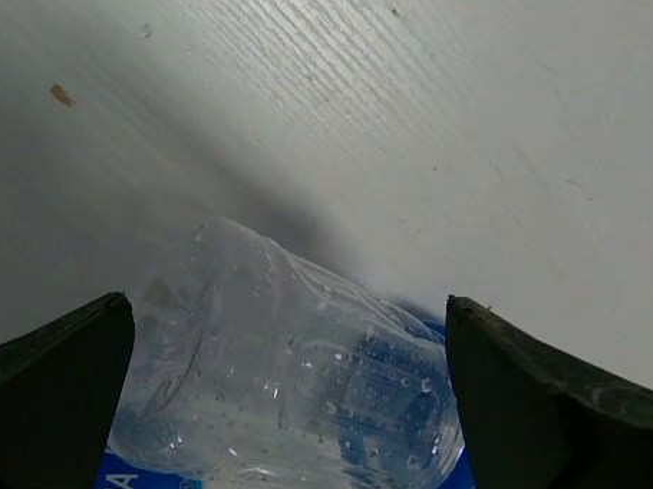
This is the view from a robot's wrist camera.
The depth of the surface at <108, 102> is 15.8 cm.
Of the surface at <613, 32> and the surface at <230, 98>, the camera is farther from the surface at <613, 32>.
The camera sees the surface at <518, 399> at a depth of 9.8 cm.
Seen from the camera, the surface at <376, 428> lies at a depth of 18.3 cm.
